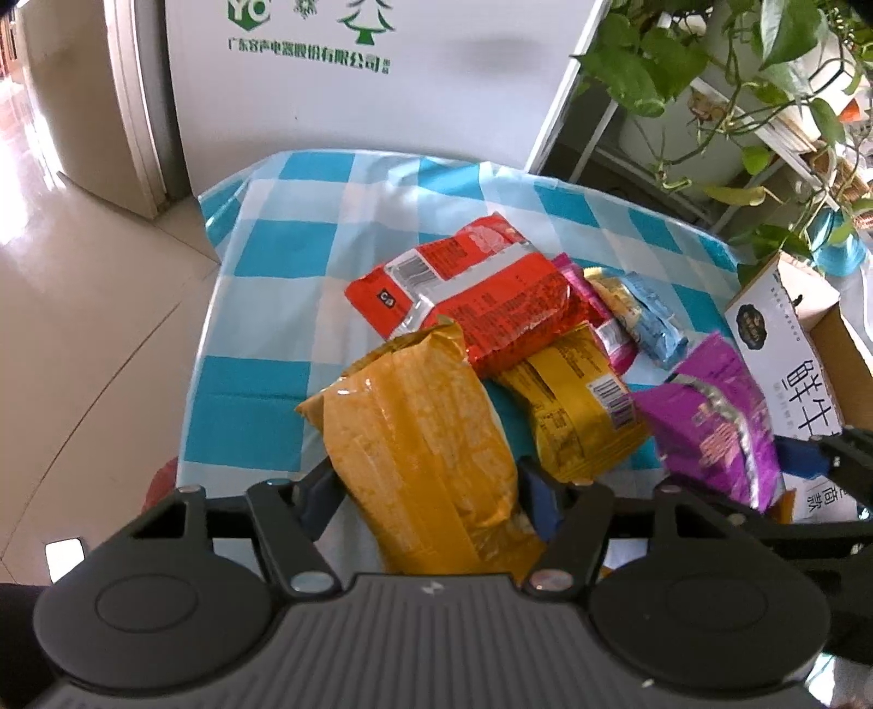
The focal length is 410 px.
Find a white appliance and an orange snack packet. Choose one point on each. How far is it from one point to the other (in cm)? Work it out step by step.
White appliance: pixel (355, 109), depth ~ 34.9 cm
Orange snack packet: pixel (420, 436), depth ~ 12.2 cm
Gap across the image ~ 29.1 cm
Depth gap = 34.9 - 12.2 = 22.7 cm
Distance = sqrt(gap across the image**2 + depth gap**2) = sqrt(29.1**2 + 22.7**2) = 36.9 cm
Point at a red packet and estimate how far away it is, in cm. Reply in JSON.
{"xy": [480, 294], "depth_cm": 18.9}
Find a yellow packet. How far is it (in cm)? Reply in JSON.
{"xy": [578, 403], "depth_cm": 17.9}
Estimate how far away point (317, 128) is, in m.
0.384
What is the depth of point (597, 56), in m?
0.200
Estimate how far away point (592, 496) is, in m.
0.090
